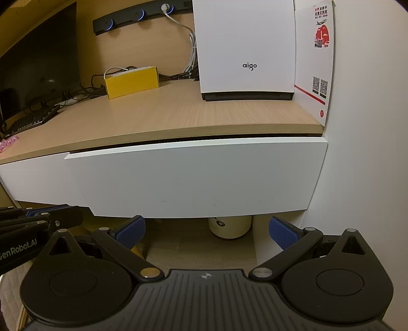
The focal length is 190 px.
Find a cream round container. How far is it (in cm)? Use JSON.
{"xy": [229, 227], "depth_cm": 92.7}
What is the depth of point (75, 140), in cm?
30.3
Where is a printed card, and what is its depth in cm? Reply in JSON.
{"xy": [316, 64], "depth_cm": 23.9}
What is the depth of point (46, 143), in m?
0.319
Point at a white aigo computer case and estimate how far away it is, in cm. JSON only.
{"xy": [245, 46], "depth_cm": 31.6}
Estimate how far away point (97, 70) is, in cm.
70.5
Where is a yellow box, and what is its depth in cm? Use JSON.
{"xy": [131, 81], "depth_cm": 57.6}
